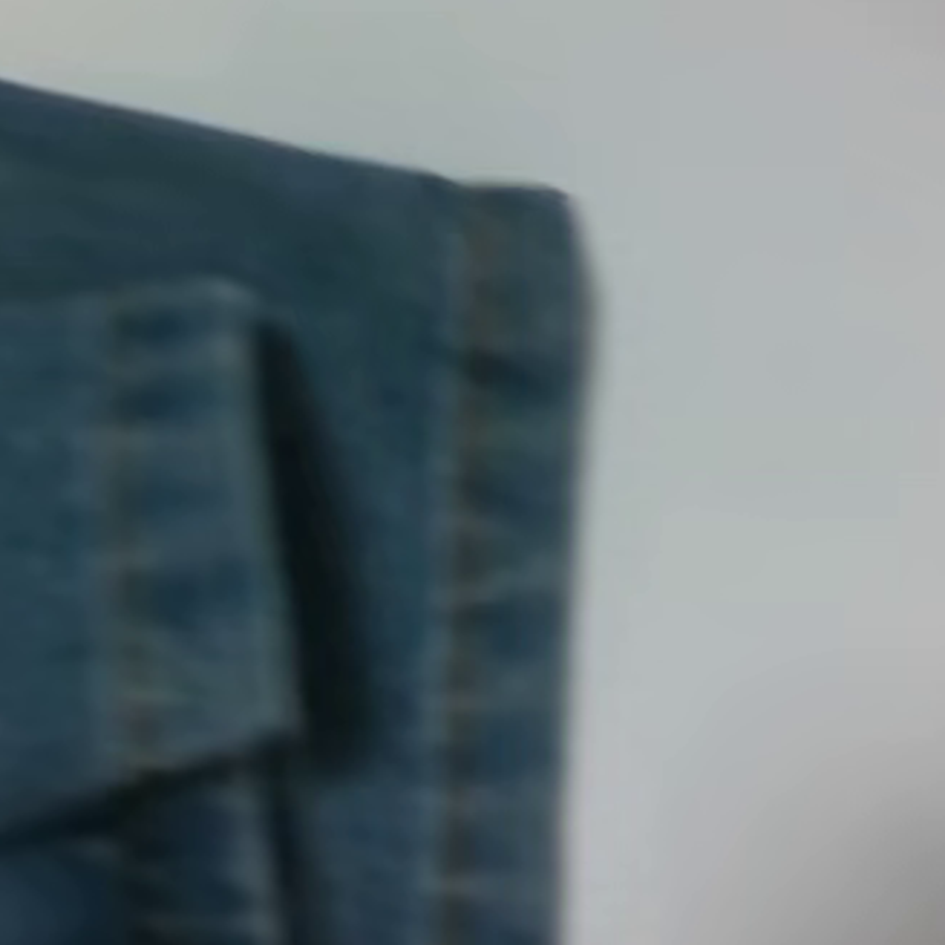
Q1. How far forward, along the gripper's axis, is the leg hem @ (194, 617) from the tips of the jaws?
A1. Roughly 7.6 cm

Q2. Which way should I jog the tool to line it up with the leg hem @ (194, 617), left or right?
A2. Left

